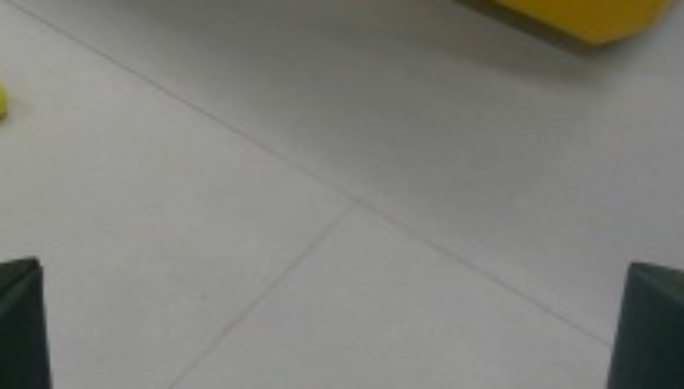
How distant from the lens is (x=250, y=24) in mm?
221

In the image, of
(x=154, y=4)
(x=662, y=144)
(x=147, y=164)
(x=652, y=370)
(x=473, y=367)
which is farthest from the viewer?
(x=154, y=4)

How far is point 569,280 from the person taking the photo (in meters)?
0.17

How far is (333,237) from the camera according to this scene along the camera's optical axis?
169 mm

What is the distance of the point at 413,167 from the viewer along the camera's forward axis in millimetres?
187

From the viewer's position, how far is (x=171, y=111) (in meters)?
0.19

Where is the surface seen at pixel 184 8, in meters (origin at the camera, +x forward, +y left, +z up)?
(0.224, 0.049, 0.057)

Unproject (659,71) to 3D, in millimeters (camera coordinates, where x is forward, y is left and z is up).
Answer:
(222, -90, 34)

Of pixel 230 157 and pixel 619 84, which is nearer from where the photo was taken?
pixel 230 157

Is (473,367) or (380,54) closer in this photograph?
(473,367)

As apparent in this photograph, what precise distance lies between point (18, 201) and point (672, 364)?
0.467 ft

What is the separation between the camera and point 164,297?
153 mm

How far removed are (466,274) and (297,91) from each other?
0.07 m

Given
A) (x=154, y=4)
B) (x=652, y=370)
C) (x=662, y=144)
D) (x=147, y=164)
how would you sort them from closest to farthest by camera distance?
(x=652, y=370) → (x=147, y=164) → (x=662, y=144) → (x=154, y=4)

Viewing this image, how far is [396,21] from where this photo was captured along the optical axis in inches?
8.99

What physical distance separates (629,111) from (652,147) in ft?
0.05

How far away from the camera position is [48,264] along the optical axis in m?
0.16

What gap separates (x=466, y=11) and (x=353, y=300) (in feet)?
0.38

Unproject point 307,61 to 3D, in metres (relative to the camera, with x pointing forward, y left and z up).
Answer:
(0.212, 0.011, 0.038)

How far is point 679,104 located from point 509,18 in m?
0.06

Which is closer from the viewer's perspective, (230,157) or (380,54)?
(230,157)

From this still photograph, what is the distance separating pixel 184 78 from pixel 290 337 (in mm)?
88

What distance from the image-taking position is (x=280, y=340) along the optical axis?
149 mm
